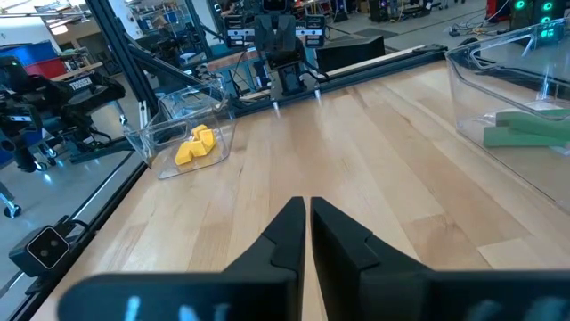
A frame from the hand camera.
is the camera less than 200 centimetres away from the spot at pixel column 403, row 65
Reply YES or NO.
YES
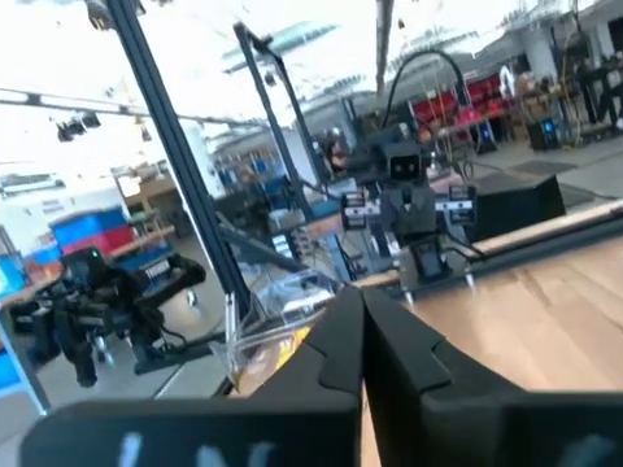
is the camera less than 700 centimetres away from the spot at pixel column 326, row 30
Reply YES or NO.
YES
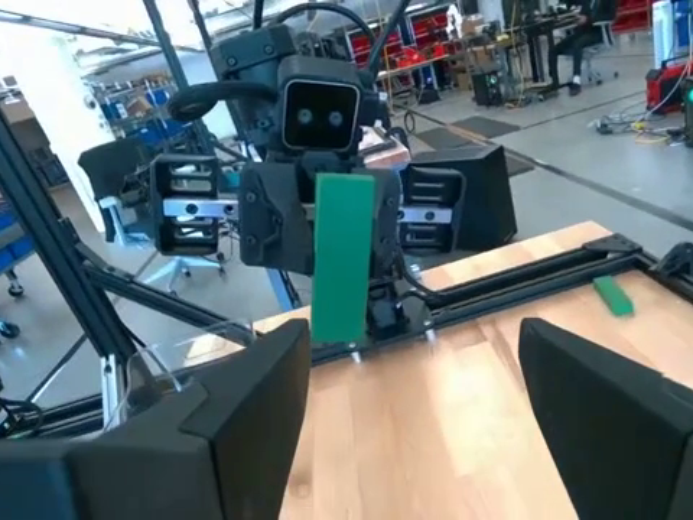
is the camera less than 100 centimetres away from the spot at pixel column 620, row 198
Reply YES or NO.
NO
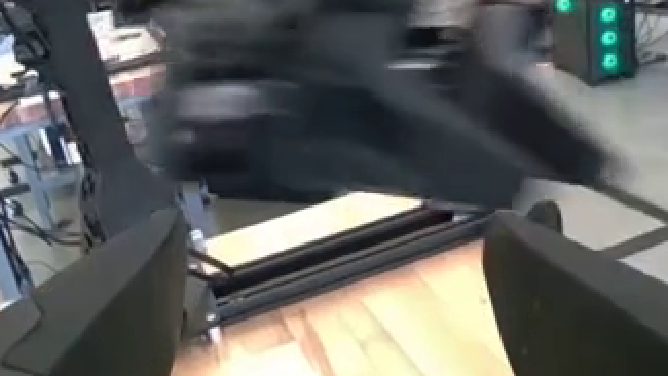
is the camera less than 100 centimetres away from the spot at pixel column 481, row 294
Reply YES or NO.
YES
